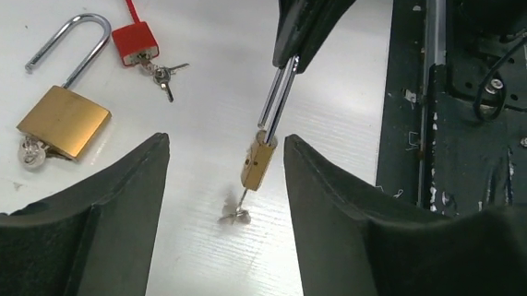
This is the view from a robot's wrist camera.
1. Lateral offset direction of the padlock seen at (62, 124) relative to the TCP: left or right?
left
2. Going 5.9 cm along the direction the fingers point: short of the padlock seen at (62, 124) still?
yes
